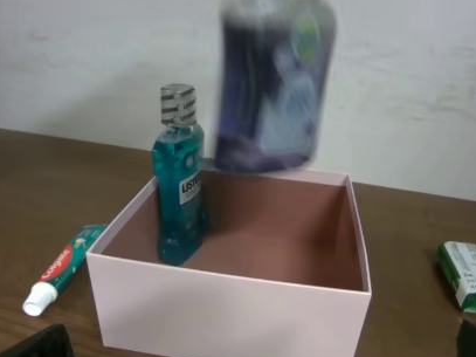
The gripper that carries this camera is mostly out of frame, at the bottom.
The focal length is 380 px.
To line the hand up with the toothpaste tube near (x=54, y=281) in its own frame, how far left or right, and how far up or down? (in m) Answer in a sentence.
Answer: The in-plane displacement from the gripper axis to the toothpaste tube near (x=54, y=281) amounts to 0.181 metres left and 0.131 metres down.
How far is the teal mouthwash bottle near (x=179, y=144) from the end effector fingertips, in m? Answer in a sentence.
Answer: Right now, the teal mouthwash bottle near (x=179, y=144) is 0.262 metres from the gripper tips.
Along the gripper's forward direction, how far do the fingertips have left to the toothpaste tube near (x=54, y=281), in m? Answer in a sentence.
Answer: The approach-axis offset between the TCP and the toothpaste tube near (x=54, y=281) is 0.206 metres.
